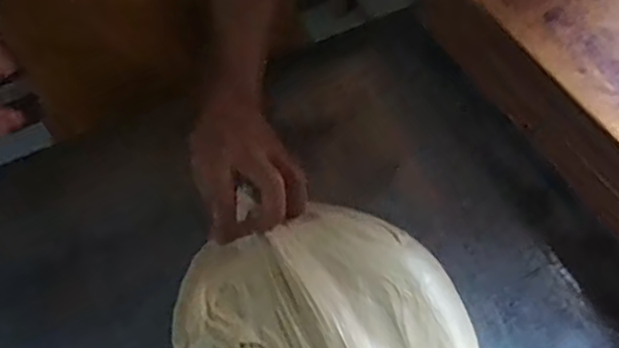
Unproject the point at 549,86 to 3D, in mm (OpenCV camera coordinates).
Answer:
(224, -81, 549)

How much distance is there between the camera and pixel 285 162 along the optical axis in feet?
1.868

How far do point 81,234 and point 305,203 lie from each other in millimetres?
214

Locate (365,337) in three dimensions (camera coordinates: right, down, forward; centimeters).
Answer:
(4.6, 13.1, 48.2)

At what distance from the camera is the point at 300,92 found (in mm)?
663

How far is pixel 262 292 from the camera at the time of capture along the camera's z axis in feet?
1.724

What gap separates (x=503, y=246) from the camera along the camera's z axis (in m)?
0.560

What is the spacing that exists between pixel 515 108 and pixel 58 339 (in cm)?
47.0

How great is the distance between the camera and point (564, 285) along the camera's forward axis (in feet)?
1.715

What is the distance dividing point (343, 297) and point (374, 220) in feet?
0.285

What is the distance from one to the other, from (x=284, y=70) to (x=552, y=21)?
0.275m

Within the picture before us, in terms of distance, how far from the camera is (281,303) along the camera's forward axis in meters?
0.513

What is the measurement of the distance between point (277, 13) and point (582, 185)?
0.359 meters

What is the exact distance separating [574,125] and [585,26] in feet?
0.333

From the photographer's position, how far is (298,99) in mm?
661

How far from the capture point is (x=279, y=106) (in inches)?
25.75

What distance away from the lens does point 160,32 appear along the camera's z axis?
70.0 cm

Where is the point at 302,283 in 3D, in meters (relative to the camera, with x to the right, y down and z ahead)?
(-0.004, 0.092, 0.517)
